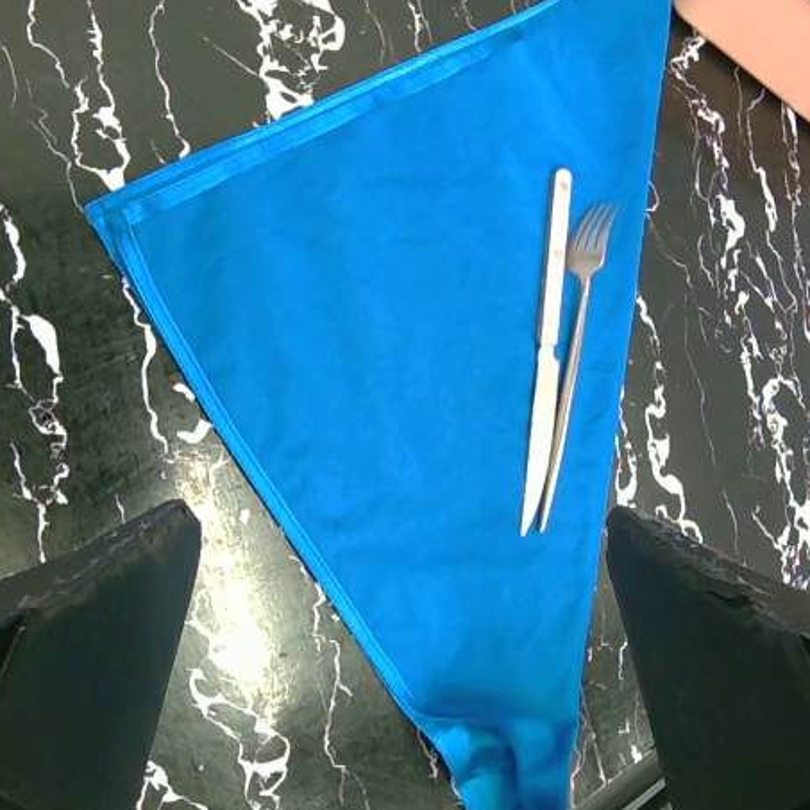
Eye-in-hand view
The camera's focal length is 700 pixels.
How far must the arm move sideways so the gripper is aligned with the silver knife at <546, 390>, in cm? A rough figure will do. right by 8 cm
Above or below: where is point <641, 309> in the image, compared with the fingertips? above
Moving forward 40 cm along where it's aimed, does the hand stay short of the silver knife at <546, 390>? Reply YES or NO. NO
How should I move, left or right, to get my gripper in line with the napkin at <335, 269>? left
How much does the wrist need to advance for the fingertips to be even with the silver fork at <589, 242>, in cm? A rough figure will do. 30 cm
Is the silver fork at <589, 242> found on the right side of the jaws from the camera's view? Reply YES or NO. YES
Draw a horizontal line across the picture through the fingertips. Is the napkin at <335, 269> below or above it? above
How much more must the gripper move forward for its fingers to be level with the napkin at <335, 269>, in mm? 227 mm
